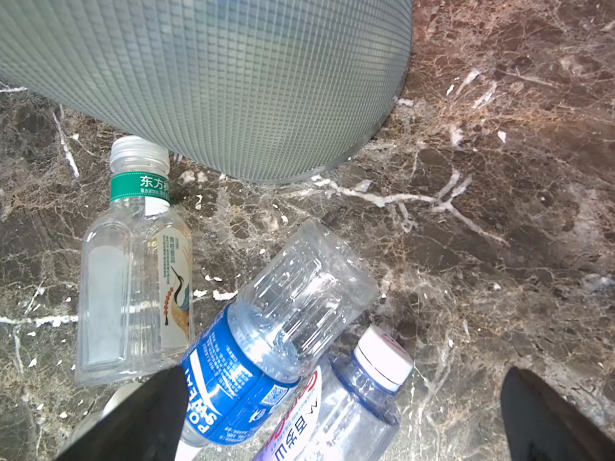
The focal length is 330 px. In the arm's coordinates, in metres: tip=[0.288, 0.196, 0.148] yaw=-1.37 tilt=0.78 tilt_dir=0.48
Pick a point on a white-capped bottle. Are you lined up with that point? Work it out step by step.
White-capped bottle: at (334, 435)
Going straight down, the gripper lands at: (383, 345)
Gap right in the image ≈ -0.025 m
Gap up in the image ≈ -0.040 m
Image right, in the arm's axes = (cos(yaw), sin(yaw)) = (cos(-1.37), sin(-1.37)) = (0.199, -0.980)
Image up, in the arm's axes = (-sin(yaw), cos(yaw)) = (0.980, 0.199)
Move = gap right * image right + gap up * image up = -0.025 * (0.199, -0.980) + (-0.040) * (0.980, 0.199) = (-0.044, 0.017) m
Target = tip + move = (0.288, 0.196) + (-0.044, 0.017) = (0.244, 0.213) m
Distance to move = sqrt((-0.044)^2 + 0.017^2) = 0.047 m
Lined up (within 0.02 m)? 0.047 >= 0.02, so no
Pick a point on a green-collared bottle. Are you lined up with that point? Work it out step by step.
Green-collared bottle: at (135, 288)
Going straight down, the gripper lands at: (383, 345)
Gap right in the image ≈ -0.156 m
Gap up in the image ≈ 0.031 m
Image right, in the arm's axes = (cos(yaw), sin(yaw)) = (cos(-1.37), sin(-1.37)) = (0.199, -0.980)
Image up, in the arm's axes = (-sin(yaw), cos(yaw)) = (0.980, 0.199)
Move = gap right * image right + gap up * image up = -0.156 * (0.199, -0.980) + 0.031 * (0.980, 0.199) = (-0.001, 0.159) m
Target = tip + move = (0.288, 0.196) + (-0.001, 0.159) = (0.287, 0.355) m
Distance to move = sqrt((-0.001)^2 + 0.159^2) = 0.159 m
Lined up (within 0.02 m)? 0.159 >= 0.02, so no
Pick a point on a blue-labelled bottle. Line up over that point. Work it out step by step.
Blue-labelled bottle: at (262, 345)
Going straight down, the gripper lands at: (383, 345)
Gap right in the image ≈ -0.062 m
Gap up in the image ≈ 0.001 m
Image right, in the arm's axes = (cos(yaw), sin(yaw)) = (cos(-1.37), sin(-1.37)) = (0.199, -0.980)
Image up, in the arm's axes = (-sin(yaw), cos(yaw)) = (0.980, 0.199)
Move = gap right * image right + gap up * image up = -0.062 * (0.199, -0.980) + 0.001 * (0.980, 0.199) = (-0.011, 0.061) m
Target = tip + move = (0.288, 0.196) + (-0.011, 0.061) = (0.277, 0.257) m
Distance to move = sqrt((-0.011)^2 + 0.061^2) = 0.062 m
Lined up before the move (within 0.02 m)? 0.062 >= 0.02, so no
